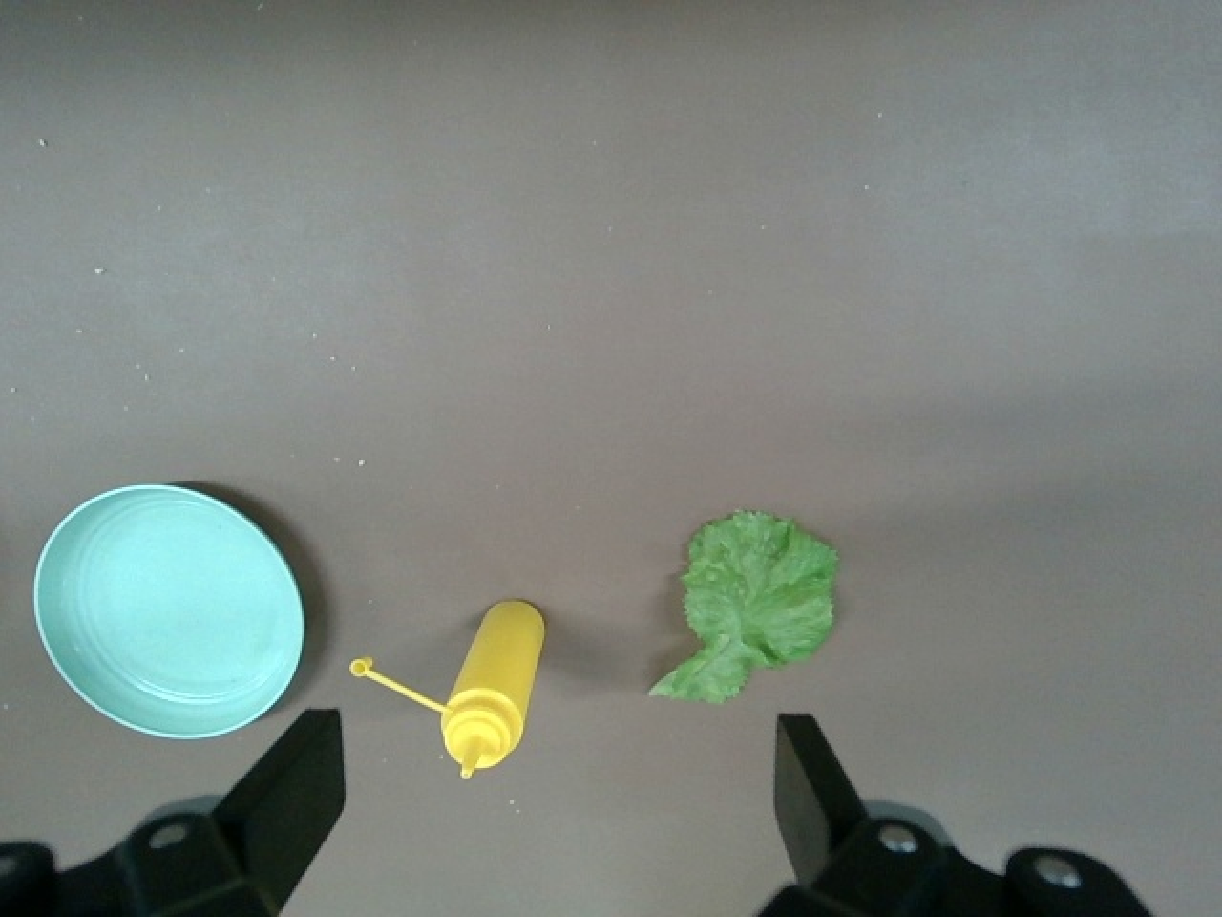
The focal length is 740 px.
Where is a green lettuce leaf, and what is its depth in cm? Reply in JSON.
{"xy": [757, 581], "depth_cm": 53.9}
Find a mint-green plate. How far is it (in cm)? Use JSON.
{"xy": [167, 602], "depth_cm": 55.7}
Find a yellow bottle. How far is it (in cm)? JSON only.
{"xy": [489, 698], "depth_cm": 42.3}
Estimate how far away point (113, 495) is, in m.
0.520
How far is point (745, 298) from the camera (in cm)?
50.7
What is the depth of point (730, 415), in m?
0.524
